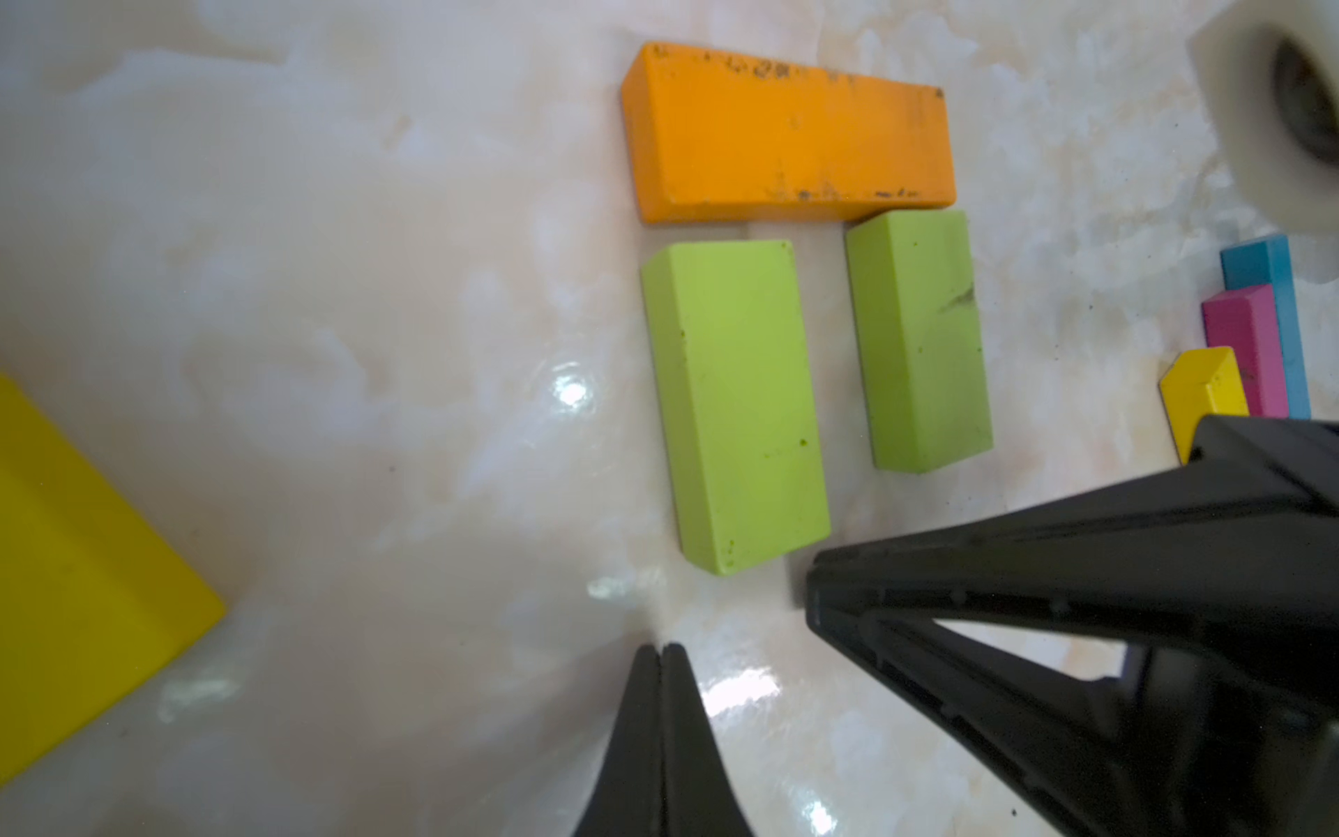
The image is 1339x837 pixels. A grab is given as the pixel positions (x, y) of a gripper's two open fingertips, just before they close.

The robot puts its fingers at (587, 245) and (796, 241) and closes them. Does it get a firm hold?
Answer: No

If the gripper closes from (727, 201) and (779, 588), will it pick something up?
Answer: No

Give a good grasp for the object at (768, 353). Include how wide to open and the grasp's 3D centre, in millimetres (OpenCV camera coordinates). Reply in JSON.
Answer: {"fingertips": [[614, 425], [816, 386]], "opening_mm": 52, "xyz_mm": [14, -1, 103]}

